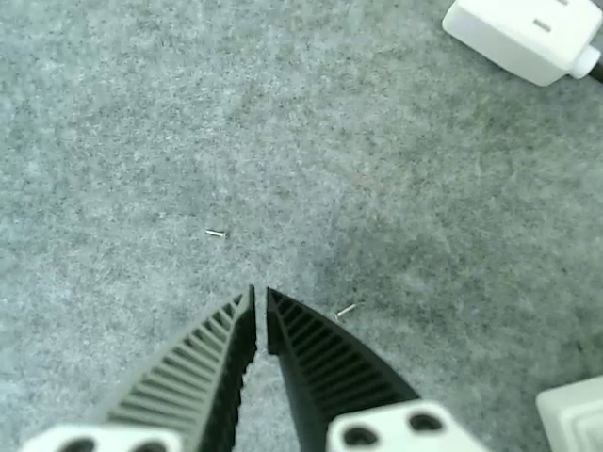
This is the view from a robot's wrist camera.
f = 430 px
Straight-line distance, the white outlet at x=523, y=38 to the spot at x=310, y=268: 4.0 inches.
Straight-line distance, the spot at x=115, y=45 to the spot at x=40, y=231: 3.0 inches.
Straight-line distance, the spot at x=83, y=279 to the spot at x=147, y=373: 3.4 inches.
Straight-line distance, the spot at x=404, y=86 to the spot at x=26, y=142: 5.7 inches.
The camera sees the white outlet at x=523, y=38 at a depth of 5.4 inches.
The spot at x=40, y=231 sits 6.4 inches from the camera.
When the spot at x=83, y=279 and the spot at x=147, y=373 are compared by distance to the camera, the closer is the spot at x=147, y=373.
The spot at x=26, y=142 is at a depth of 6.6 inches.
